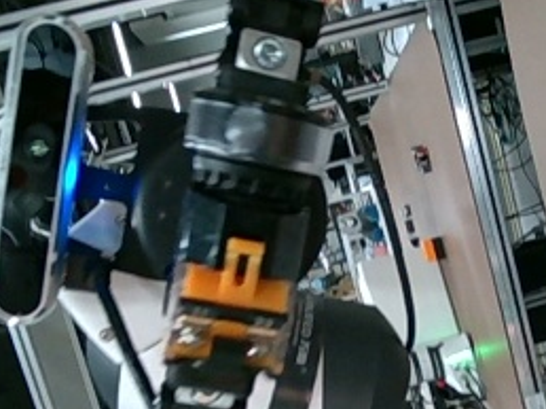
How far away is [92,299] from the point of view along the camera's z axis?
33.7 centimetres

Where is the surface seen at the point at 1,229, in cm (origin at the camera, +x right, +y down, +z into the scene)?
(-9.7, 1.1, 31.6)

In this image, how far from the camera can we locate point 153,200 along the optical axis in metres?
0.313

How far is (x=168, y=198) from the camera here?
12.15 inches

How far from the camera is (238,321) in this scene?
0.279 m

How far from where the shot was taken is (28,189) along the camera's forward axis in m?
0.317

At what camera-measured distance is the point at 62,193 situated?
1.034 feet

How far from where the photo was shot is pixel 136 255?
32.3cm

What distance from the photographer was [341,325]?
1.239 feet

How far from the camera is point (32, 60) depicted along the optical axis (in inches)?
12.40

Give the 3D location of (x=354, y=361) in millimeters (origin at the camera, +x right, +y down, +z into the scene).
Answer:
(37, 72, 371)

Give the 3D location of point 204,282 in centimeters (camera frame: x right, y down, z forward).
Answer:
(-2.2, 2.7, 27.7)

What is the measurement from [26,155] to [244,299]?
9.9 cm

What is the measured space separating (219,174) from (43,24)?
0.288 feet
